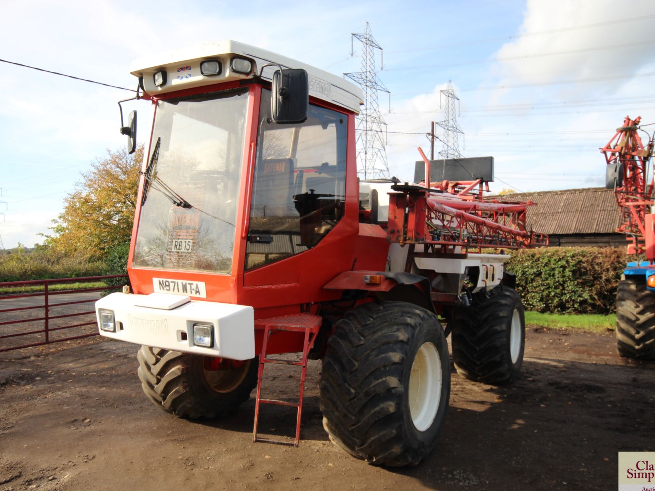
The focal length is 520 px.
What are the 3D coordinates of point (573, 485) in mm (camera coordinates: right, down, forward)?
(1754, 1710, 3752)

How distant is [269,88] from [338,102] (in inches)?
28.7

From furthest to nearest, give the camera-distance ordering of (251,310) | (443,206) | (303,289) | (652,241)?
(652,241), (443,206), (303,289), (251,310)

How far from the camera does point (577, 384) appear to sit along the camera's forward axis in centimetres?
664

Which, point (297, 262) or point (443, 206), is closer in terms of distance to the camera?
point (297, 262)

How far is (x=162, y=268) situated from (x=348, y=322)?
1.51 metres

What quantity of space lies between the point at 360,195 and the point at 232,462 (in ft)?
9.13

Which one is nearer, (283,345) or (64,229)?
(283,345)

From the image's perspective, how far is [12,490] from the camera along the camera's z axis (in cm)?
358

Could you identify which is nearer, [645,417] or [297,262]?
[297,262]

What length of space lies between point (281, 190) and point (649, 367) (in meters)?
6.60

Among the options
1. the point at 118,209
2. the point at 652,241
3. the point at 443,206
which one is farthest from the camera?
the point at 118,209

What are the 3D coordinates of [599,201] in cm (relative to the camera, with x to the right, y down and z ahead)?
(1299, -208, 2510)

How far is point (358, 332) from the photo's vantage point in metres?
3.90

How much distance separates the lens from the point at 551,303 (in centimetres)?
1319

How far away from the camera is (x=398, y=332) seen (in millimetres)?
3840

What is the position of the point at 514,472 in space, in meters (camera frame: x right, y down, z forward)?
(1.41, 1.71, 3.97)

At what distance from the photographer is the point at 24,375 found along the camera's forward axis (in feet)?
22.0

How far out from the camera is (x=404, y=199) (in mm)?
4738

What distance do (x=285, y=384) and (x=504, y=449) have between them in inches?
114

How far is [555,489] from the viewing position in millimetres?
3676

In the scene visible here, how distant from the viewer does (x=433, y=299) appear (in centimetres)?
568

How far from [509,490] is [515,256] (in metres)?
10.8
